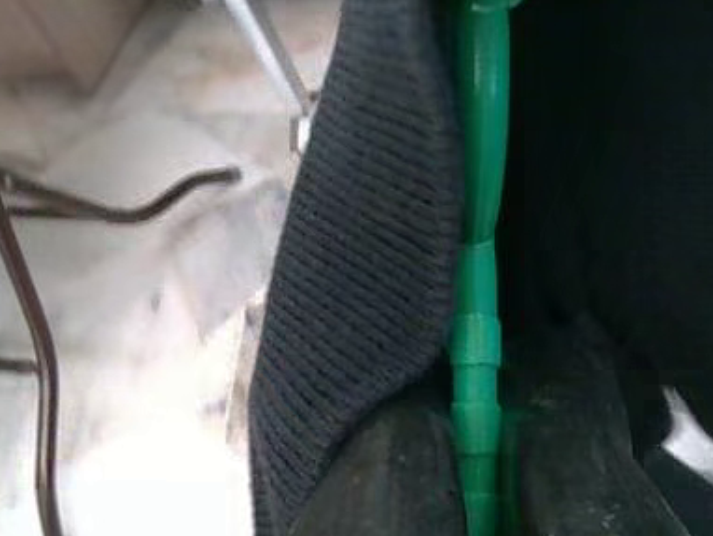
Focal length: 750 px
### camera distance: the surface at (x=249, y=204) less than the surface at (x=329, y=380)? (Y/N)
N

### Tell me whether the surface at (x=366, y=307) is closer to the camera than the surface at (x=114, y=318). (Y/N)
Y

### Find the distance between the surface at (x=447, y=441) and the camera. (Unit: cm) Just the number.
7.0

